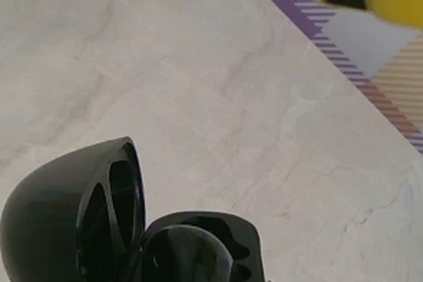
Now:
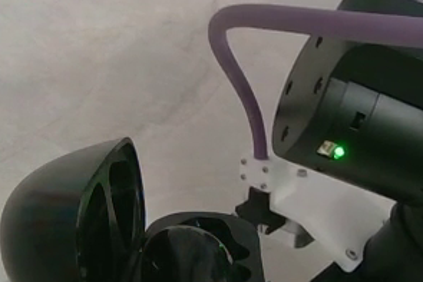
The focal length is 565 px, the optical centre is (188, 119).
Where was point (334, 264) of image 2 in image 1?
out of view
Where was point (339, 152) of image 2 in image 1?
moved
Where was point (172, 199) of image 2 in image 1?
hidden
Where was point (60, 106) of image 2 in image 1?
out of view
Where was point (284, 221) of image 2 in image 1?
hidden
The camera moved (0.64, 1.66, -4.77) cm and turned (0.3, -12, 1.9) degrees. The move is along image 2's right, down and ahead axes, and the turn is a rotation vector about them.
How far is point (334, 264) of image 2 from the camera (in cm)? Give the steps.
Same point in image 1: out of view, so can't triangulate
Estimated depth ~ 26.9 cm
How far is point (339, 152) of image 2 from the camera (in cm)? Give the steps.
Same point in image 1: it moved, so can't triangulate
Estimated depth ~ 19.7 cm
